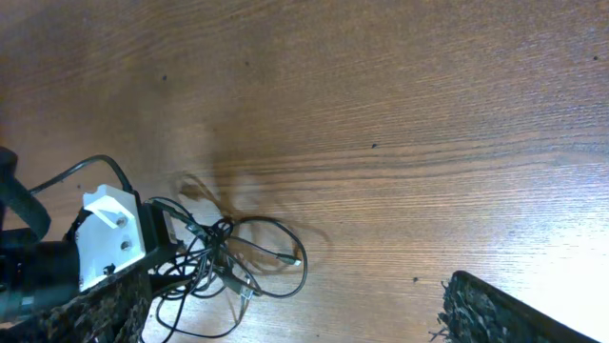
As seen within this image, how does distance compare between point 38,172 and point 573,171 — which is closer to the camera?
point 573,171

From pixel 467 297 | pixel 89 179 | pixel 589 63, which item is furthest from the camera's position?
pixel 89 179

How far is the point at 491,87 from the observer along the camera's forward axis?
9.32 inches

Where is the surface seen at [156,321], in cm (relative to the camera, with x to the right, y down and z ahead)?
(-22.0, 22.8, 46.4)

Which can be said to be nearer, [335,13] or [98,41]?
[335,13]

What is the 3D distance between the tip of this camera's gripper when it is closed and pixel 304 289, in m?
0.27

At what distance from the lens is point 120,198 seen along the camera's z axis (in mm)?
230

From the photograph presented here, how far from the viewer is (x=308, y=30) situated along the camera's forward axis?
27.9cm

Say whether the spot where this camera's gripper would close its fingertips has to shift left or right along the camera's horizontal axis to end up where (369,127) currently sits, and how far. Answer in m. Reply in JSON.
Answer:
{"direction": "right", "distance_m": 0.061}

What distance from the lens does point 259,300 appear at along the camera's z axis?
1.233ft

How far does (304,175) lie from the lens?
0.31 meters

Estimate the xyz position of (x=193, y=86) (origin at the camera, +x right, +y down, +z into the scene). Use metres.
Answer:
(-0.119, -0.093, 0.339)

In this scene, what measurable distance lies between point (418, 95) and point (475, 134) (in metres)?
0.06

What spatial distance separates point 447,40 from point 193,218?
32.3cm

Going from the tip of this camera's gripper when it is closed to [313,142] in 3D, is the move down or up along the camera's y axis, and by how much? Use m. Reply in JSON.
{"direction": "up", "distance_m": 0.062}

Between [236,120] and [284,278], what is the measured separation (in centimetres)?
18.6

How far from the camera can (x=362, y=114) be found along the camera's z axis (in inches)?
10.96

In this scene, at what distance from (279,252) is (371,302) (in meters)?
0.11

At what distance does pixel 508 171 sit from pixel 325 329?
0.25 meters

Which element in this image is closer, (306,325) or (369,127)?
(369,127)

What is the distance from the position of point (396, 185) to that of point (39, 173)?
1.784 ft

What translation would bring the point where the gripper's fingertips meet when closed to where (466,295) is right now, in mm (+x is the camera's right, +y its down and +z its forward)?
(45, -1, -11)

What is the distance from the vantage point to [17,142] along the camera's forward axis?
490 millimetres

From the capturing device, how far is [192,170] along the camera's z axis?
1.203 feet

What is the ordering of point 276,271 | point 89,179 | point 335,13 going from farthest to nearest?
point 89,179 > point 276,271 > point 335,13

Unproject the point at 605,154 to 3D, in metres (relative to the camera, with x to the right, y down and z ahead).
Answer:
(0.219, -0.011, 0.221)

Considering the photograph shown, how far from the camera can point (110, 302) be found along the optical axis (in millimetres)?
75
